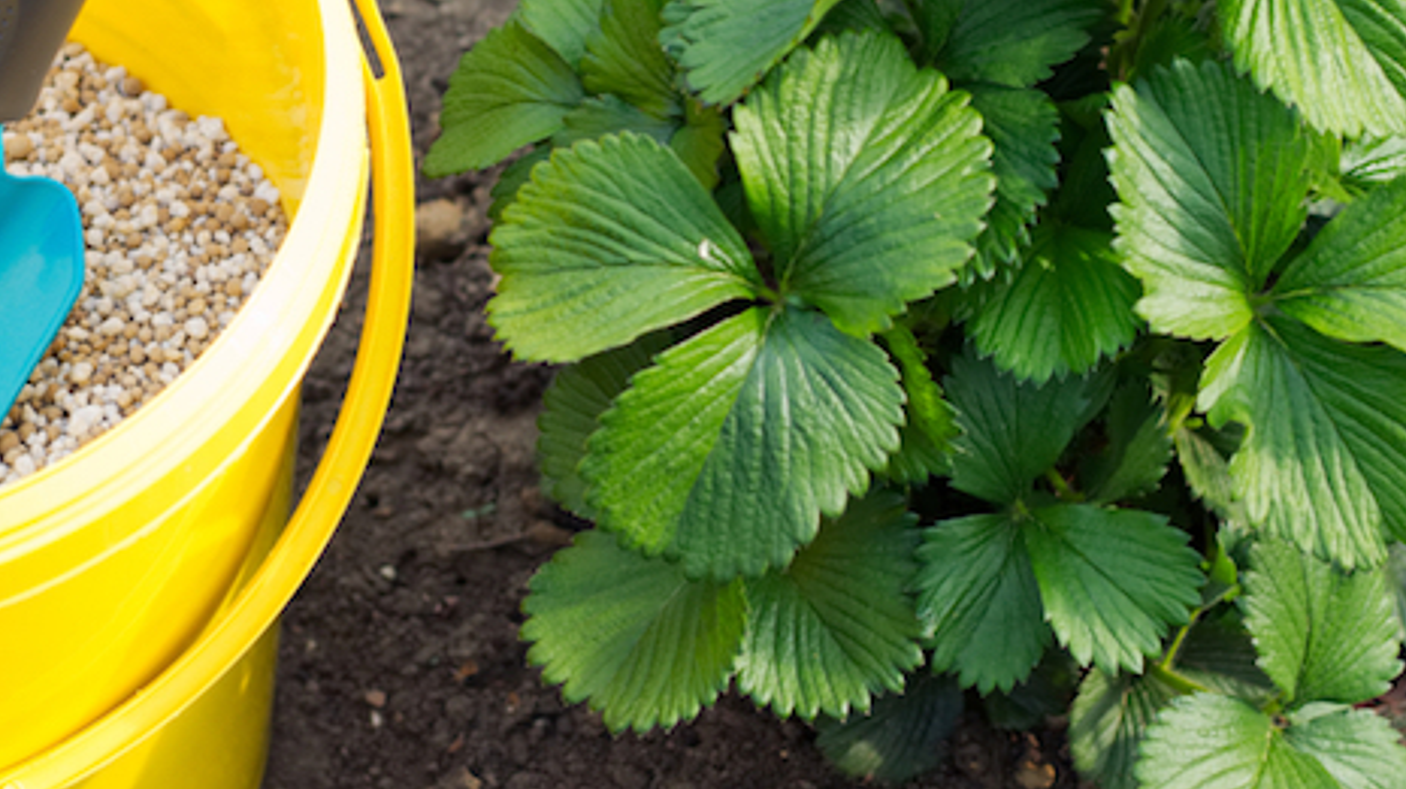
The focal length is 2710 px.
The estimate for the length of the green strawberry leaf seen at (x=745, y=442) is 6.5 centimetres.
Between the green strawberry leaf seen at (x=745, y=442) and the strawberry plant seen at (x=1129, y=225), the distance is 8.7 centimetres.
